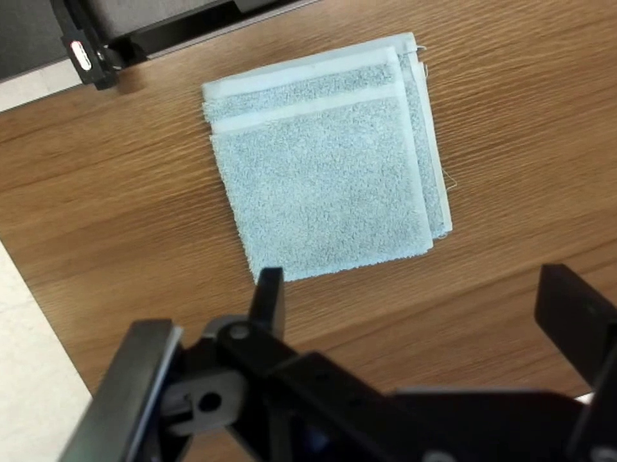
In this picture, how far from the camera is the towel at pixel (322,173)? Answer in meters. A rough figure will do. Tell me briefly. -> 0.37 metres from the camera.
distance camera the table at pixel (579,167)
Answer in meters. A rough figure will do. Tell me briefly. -> 0.39 metres.
From this vantage point, how far off is pixel (106,316)? Answer in meters. A rough figure will do. Tell me briefly. -> Around 0.43 metres.
Tell me the distance between the camera and pixel (283,88). Answer in meters. A rough figure will do. Tell me briefly. -> Close to 0.36 metres.
How far off is pixel (121,370) from the towel at pixel (322,173)? Answer in meters. A rough figure will do. Answer in a sentence. -> I get 0.29 metres.
